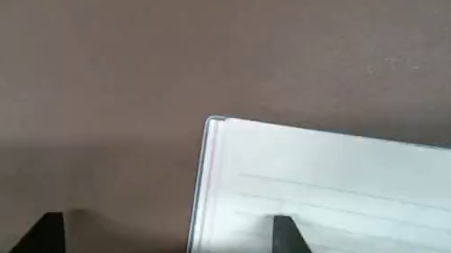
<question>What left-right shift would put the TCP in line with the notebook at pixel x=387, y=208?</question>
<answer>Right 8.8cm.</answer>
